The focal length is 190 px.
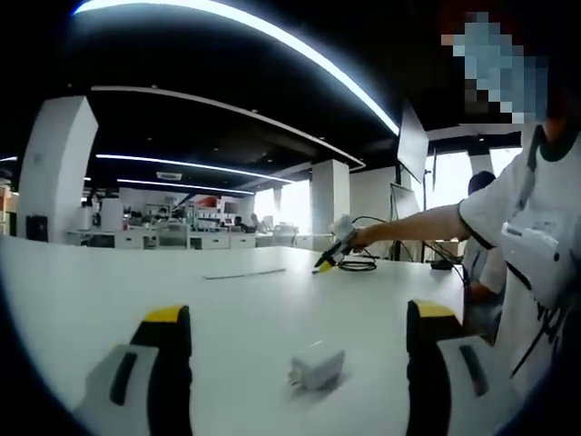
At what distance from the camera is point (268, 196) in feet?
21.719

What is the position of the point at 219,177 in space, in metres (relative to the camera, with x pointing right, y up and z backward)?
(-2.553, 1.346, -6.039)

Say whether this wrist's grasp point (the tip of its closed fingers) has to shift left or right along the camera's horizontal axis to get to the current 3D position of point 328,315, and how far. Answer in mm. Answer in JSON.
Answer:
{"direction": "right", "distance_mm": 63}

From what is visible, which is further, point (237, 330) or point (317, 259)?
point (317, 259)

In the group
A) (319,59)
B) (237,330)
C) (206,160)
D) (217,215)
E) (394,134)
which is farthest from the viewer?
(217,215)

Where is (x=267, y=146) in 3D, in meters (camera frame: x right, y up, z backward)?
(-0.669, 1.728, -4.438)

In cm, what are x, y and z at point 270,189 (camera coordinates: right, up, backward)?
(-83.0, 98.0, -663.7)

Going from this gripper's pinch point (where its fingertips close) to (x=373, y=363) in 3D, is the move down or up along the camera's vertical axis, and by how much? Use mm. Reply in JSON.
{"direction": "down", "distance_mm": 122}

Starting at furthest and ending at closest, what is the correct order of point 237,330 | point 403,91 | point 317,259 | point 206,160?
point 206,160 > point 403,91 > point 317,259 > point 237,330

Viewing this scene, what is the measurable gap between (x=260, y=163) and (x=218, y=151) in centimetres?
136.7

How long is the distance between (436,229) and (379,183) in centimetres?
532.4

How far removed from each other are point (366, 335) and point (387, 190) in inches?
215.97

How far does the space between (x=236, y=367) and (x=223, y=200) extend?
6486 mm

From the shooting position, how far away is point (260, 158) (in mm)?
5105

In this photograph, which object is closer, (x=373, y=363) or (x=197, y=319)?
(x=373, y=363)

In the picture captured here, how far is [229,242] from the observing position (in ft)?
8.334

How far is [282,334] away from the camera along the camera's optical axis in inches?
9.67

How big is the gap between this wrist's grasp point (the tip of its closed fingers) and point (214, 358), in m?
0.158

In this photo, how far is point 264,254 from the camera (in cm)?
102.7

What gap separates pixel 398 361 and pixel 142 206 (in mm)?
7405

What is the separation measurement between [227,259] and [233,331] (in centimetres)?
62.4

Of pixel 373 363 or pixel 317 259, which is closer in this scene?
pixel 373 363

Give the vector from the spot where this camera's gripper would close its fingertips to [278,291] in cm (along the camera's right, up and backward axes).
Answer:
(-3.8, -13.2, -32.4)

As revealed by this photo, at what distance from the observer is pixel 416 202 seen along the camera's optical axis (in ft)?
3.461

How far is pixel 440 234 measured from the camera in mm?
402

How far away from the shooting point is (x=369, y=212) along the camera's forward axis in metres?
5.340

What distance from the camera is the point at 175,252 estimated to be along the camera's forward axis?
0.859 metres
